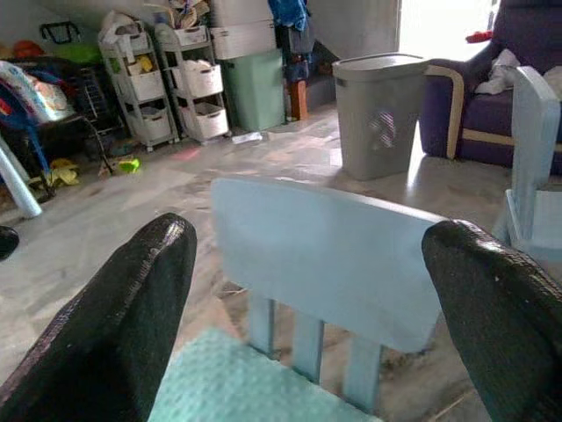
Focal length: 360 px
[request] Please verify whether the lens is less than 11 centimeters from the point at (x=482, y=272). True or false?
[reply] true
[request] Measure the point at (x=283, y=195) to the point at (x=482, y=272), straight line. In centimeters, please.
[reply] roughly 41.2 centimeters
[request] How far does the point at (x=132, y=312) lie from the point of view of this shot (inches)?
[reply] roughly 2.5 inches
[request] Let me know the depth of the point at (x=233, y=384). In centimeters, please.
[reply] roughly 54.9 centimeters
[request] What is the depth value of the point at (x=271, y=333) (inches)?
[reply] roughly 23.7 inches
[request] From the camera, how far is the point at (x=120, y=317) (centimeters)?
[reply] roughly 6.1 centimeters
